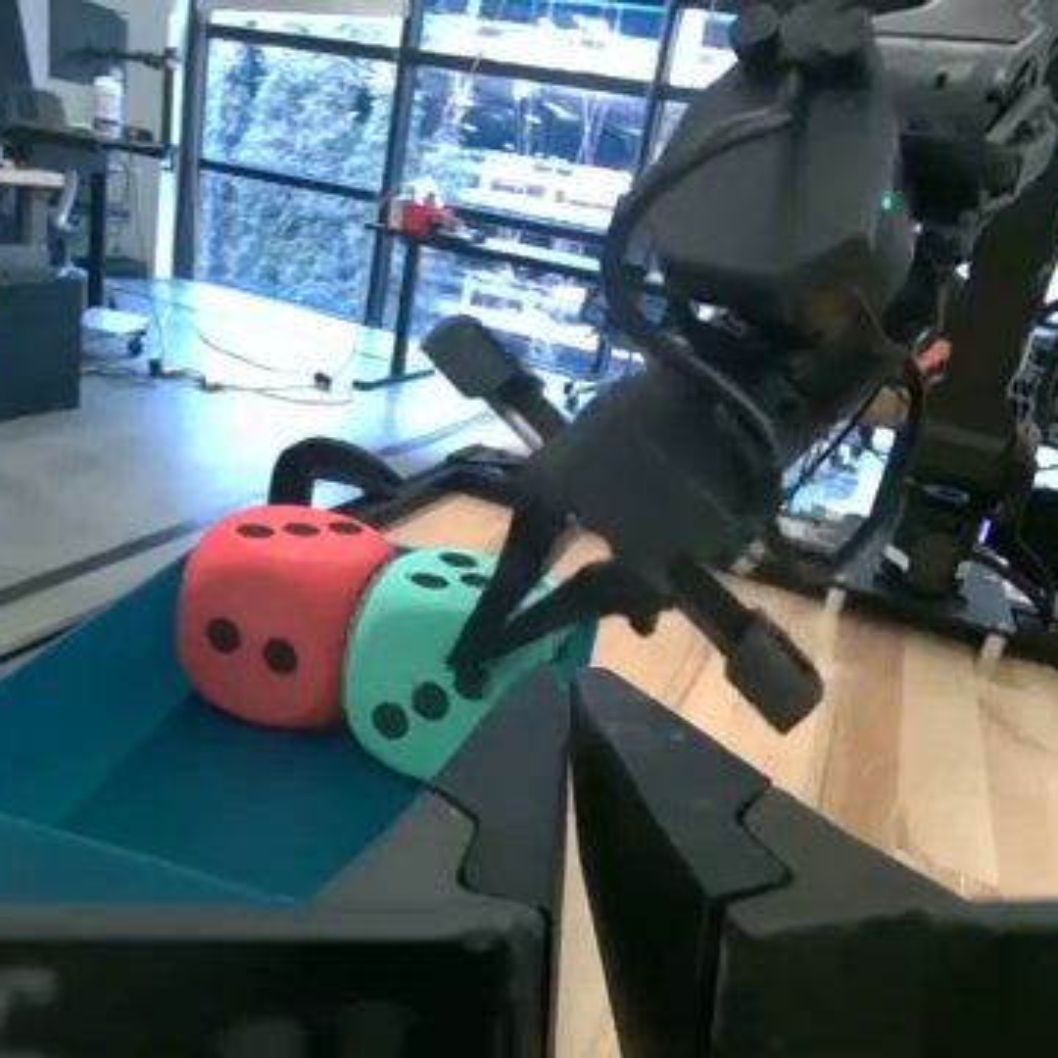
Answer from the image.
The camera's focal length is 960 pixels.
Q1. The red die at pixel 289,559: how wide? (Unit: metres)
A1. 0.075 metres

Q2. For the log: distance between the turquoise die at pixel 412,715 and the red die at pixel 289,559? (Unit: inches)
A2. 3.3 inches

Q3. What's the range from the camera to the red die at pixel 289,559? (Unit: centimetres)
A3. 40.0 centimetres

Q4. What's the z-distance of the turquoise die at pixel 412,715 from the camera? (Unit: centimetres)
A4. 39.9 centimetres

